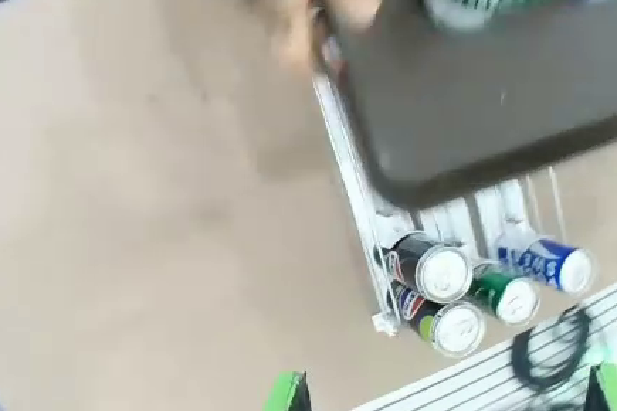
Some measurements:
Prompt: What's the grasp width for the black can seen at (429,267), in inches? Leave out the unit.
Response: 1.9

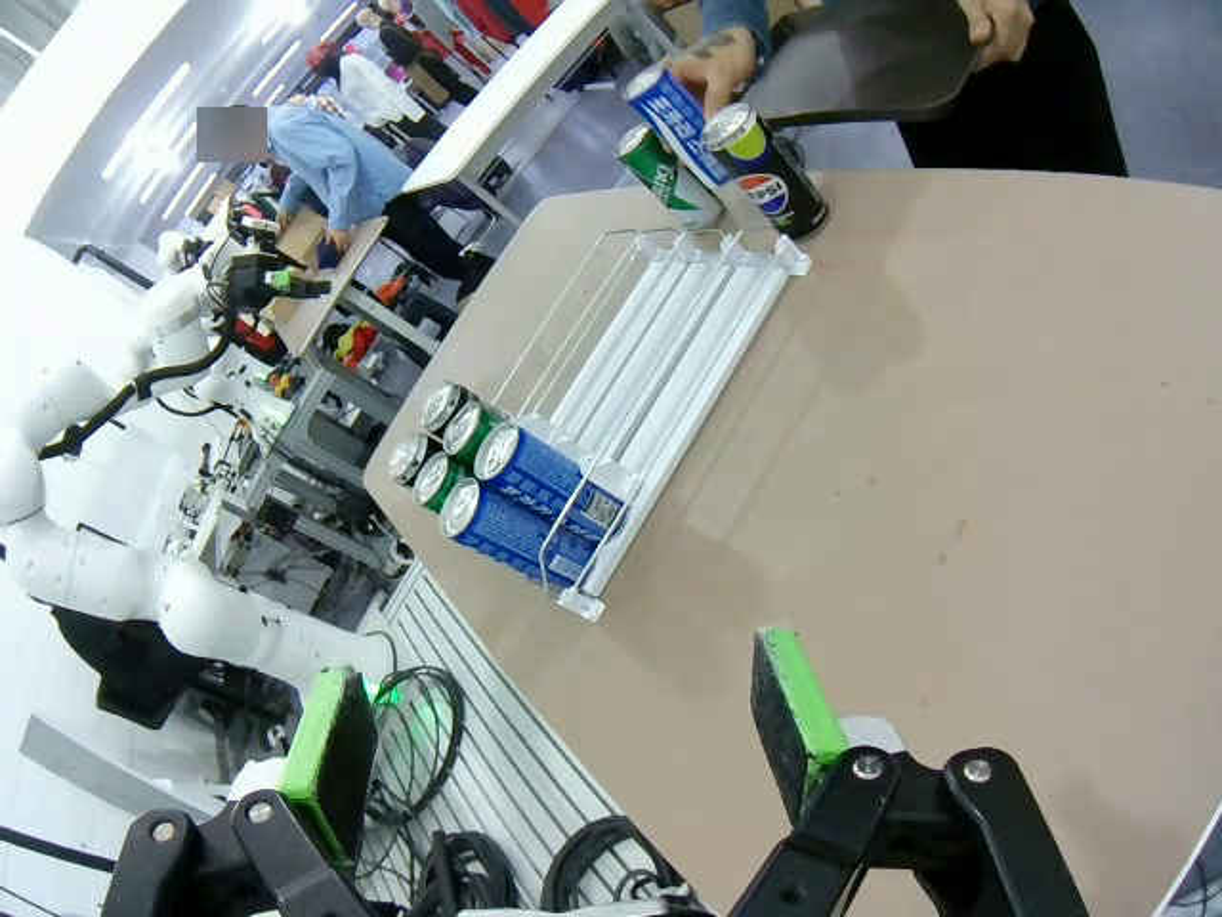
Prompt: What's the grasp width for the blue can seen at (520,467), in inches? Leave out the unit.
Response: 2.0

